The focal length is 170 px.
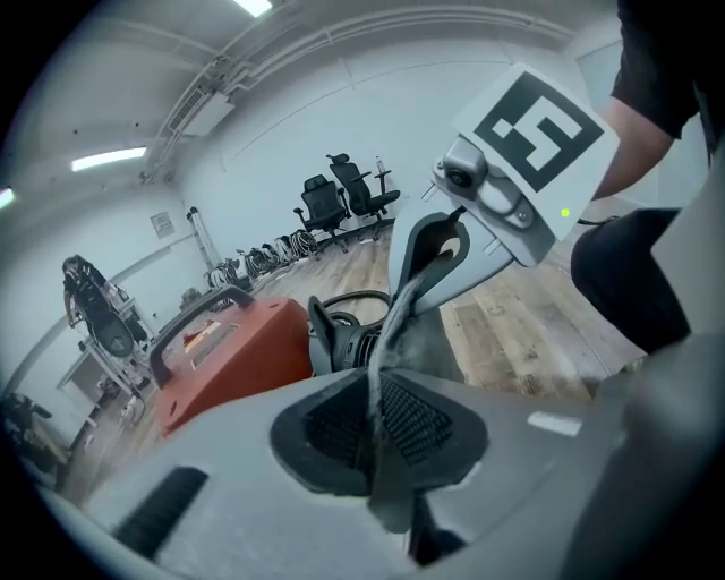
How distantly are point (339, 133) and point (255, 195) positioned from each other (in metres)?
1.805

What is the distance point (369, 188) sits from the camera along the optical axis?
2.353 meters

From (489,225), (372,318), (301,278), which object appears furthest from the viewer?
(301,278)

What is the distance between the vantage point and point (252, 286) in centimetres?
215.6

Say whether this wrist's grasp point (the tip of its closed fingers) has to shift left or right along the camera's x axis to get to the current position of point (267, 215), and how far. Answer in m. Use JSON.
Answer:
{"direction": "left", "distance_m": 1.805}

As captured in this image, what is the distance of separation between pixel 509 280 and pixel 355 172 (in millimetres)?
2237

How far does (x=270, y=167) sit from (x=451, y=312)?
3320 millimetres

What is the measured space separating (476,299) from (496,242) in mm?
674

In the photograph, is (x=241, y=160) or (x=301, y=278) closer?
(x=301, y=278)

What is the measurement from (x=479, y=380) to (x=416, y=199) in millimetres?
492

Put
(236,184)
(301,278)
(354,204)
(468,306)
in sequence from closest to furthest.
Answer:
(468,306) → (301,278) → (354,204) → (236,184)

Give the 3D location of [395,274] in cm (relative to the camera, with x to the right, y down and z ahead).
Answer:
(2.5, -1.1, 14.9)

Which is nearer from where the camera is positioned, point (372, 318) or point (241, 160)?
point (372, 318)

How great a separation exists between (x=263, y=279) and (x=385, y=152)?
2.573 metres

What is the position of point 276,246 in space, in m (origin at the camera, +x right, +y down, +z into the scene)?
(-1.570, -0.705, 2.754)

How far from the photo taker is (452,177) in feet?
0.307

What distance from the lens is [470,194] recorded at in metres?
0.096

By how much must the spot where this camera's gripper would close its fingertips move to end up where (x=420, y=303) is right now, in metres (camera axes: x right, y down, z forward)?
(0.035, -0.040, 0.023)

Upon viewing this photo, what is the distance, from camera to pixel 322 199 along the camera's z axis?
2296 millimetres

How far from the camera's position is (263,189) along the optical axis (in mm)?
2506

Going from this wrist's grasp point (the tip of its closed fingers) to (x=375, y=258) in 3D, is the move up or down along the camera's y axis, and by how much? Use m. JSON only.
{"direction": "up", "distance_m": 0.292}

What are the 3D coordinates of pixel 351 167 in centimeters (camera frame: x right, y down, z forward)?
(-21.2, -165.0, 208.2)

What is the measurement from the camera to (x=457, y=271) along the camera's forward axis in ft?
0.374

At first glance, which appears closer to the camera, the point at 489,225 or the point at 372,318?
the point at 489,225

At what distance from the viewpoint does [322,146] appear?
2108 millimetres

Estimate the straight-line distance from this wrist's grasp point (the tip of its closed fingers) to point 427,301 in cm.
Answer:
6.0

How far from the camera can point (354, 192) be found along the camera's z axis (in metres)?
1.969
